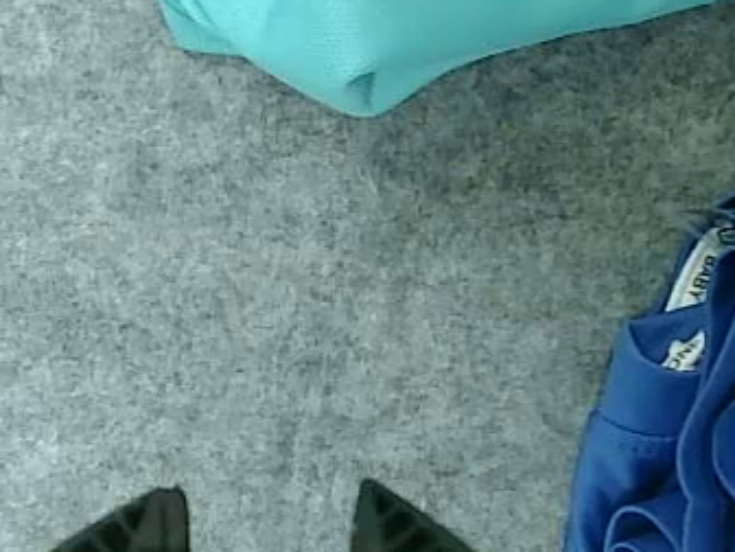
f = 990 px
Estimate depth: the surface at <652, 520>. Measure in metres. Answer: Around 0.245 metres
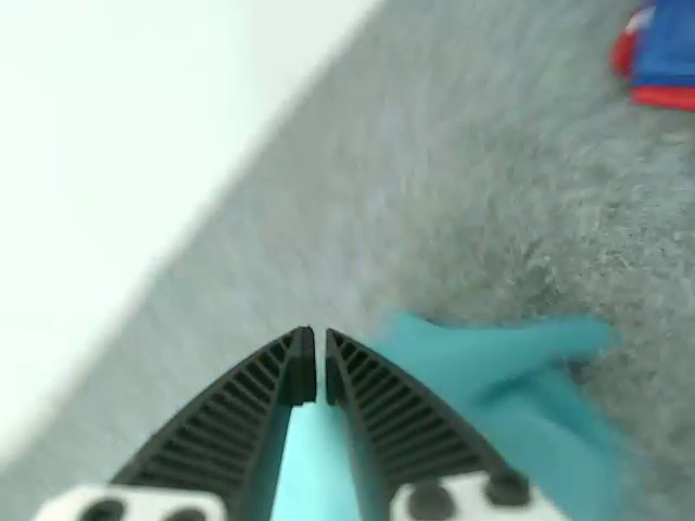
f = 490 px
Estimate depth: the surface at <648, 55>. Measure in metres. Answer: Around 0.285 metres
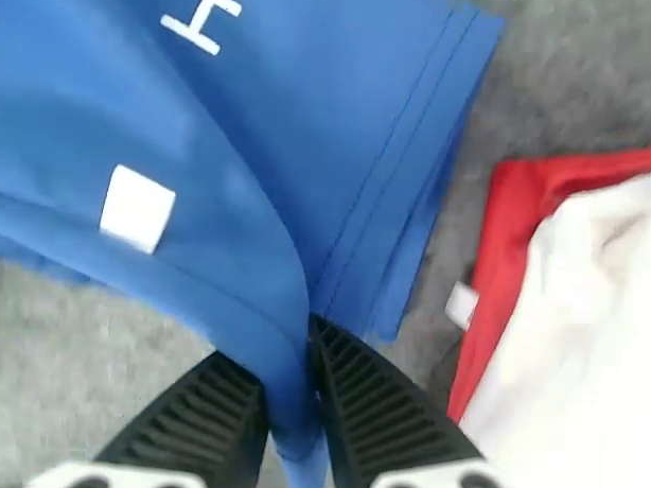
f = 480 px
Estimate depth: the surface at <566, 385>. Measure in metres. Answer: Around 0.146 metres
